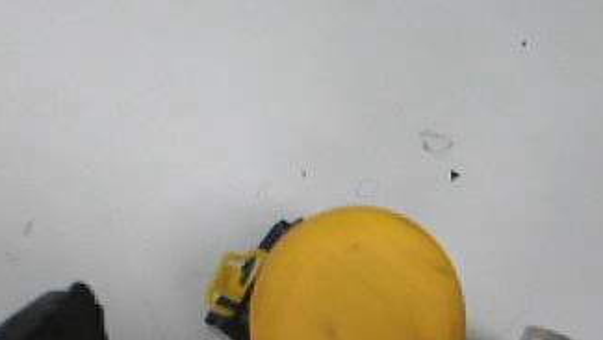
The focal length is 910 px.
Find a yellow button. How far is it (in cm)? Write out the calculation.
Pixel: (359, 296)
Edge pixels: (251, 320), (464, 320)
Size in pixels = 464 − 251 = 213 px
Physical size ≈ 3.8 cm
Distance from the camera = focal length × physical size ÷ size in pixels = 910 × 3.8 ÷ 213 = 16.2 cm
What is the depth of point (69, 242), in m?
0.221
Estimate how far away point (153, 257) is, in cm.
22.5
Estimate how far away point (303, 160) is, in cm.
24.0
